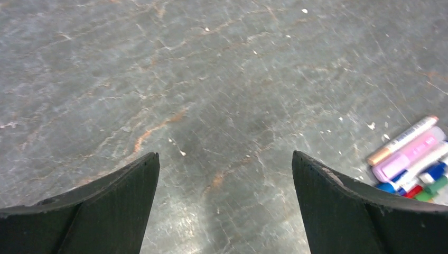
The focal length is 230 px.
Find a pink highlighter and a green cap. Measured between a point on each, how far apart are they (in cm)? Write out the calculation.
Pink highlighter: at (388, 169), depth ≈ 29.4 cm
Green cap: at (431, 189), depth ≈ 29.1 cm
Difference across the image ≈ 5.9 cm
Depth difference = 29.4 - 29.1 = 0.3 cm
Total distance = sqrt(difference across the image^2 + depth difference^2) = sqrt(5.9^2 + 0.3^2) = 5.9 cm
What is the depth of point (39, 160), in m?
0.285
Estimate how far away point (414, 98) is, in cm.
33.7
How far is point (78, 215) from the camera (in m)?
0.069
